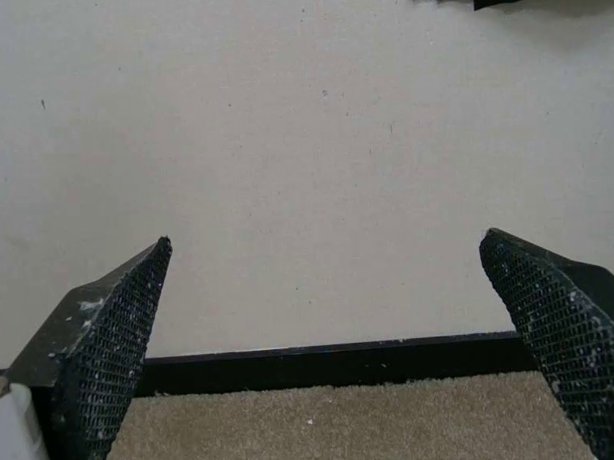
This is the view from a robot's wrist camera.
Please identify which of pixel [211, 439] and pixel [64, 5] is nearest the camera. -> pixel [64, 5]
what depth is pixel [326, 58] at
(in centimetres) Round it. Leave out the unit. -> 43
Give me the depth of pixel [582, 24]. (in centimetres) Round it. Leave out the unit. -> 41
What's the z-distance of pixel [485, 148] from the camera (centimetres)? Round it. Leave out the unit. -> 47
